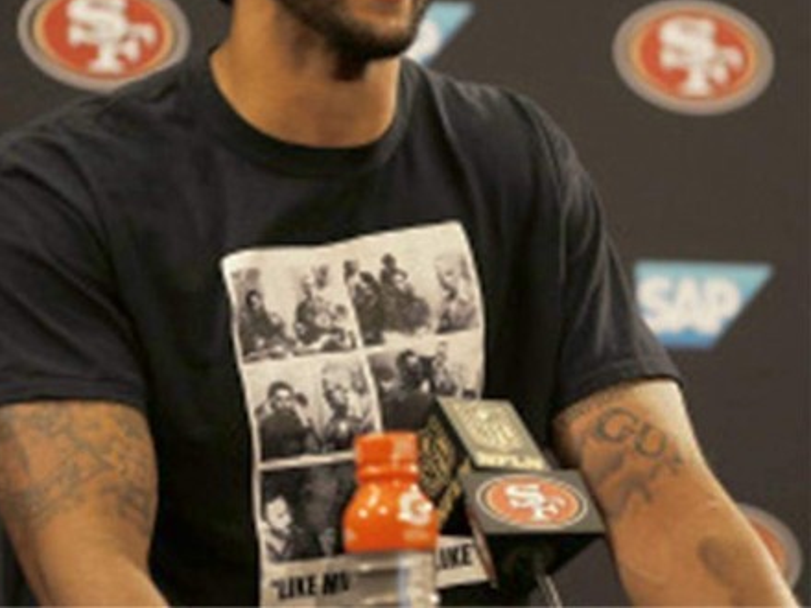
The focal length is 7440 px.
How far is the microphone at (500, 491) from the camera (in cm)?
728.1
